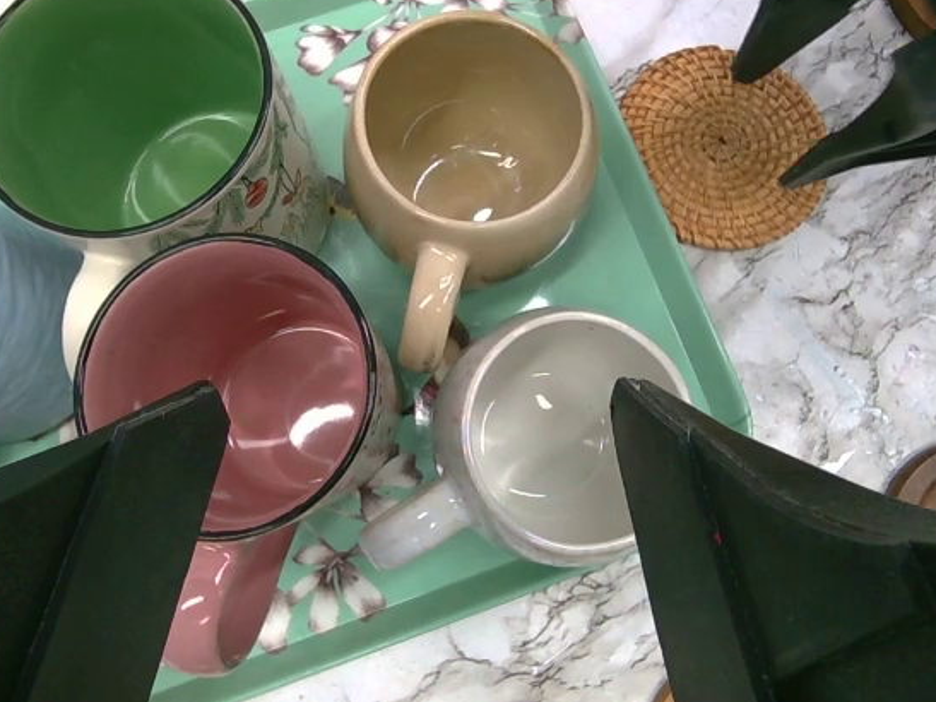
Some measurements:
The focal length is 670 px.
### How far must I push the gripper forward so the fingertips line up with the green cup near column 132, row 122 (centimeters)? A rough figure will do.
17 centimeters in the pointing direction.

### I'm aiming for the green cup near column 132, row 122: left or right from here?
Going by the photo, left.

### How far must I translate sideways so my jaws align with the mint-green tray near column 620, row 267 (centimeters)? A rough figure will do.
I'd say 9 centimeters to the right.

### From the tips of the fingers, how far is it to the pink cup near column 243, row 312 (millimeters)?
roughly 140 millimeters

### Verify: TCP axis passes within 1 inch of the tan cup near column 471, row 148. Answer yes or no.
no

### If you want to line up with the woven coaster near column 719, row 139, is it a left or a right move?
It's right for the woven coaster near column 719, row 139.

